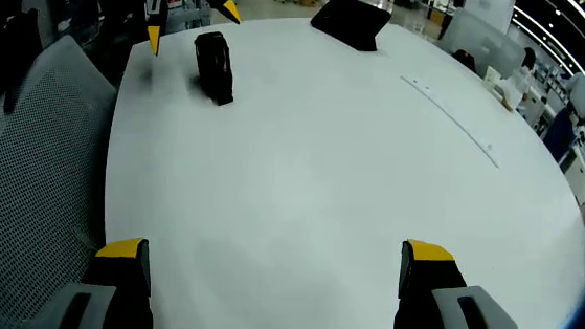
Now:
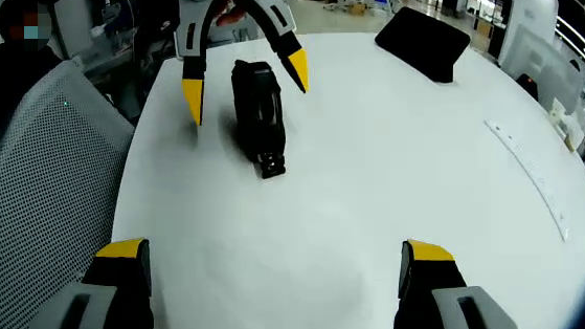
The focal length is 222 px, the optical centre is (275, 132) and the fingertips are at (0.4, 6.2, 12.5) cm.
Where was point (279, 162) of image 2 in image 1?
[229, 92]
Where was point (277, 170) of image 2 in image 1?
[228, 98]
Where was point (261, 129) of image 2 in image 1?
[215, 72]
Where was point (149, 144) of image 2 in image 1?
[129, 111]
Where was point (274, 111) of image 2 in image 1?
[225, 59]
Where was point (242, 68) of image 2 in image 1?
[202, 37]
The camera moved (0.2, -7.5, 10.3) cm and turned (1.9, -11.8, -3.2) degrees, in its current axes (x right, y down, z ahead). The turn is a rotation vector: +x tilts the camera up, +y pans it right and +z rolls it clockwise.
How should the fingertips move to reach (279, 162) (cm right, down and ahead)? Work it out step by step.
Same point in image 1: (229, 92)
Lens distortion: small
With the camera's turn undone = (229, 92) rotated by (-1.9, 11.8, 3.2) degrees = (277, 99)
Disparity in y = 99 - 162 = -63 px
Pixels from centre = 99 - 132 = -33 px
Depth = (focal length · move down - pixels from centre · move ahead) / disparity = (222 · (-7.5) - (-33) · 10.3) / (-63) = (-1665 - (-339.9)) / (-63) = -1325.1 / (-63) = 21.0 cm
Right of the camera = (x - centre x) · depth / focal length = (279 - 275) · 21.0 / 222 = 0.4 cm
Down from the camera = (y - centre y) · depth / focal length = (162 - 132) · 21.0 / 222 = 2.8 cm
Offset = (right, down, depth) - fingertips = (0.4, 2.8, 21.0) - (0.4, 6.2, 12.5) = (0.0, -3.4, 8.5) cm
Is that point where the fingertips would close? no
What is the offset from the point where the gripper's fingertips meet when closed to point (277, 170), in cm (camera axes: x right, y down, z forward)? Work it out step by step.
Same point in image 1: (228, 98)
Lens distortion: small
With the camera's turn undone = (228, 98) rotated by (-1.9, 11.8, 3.2) degrees = (276, 105)
Disparity in y = 105 - 170 = -65 px
Pixels from centre = 105 - 132 = -27 px
Depth = (focal length · move down - pixels from centre · move ahead) / disparity = (222 · (-7.5) - (-27) · 10.3) / (-65) = (-1665 - (-278.1)) / (-65) = -1386.9 / (-65) = 21.3 cm
Right of the camera = (x - centre x) · depth / focal length = (277 - 275) · 21.3 / 222 = 0.2 cm
Down from the camera = (y - centre y) · depth / focal length = (170 - 132) · 21.3 / 222 = 3.6 cm
Offset = (right, down, depth) - fingertips = (0.2, 3.6, 21.3) - (0.4, 6.2, 12.5) = (-0.2, -2.6, 8.8) cm
Is that point where the fingertips would close? no
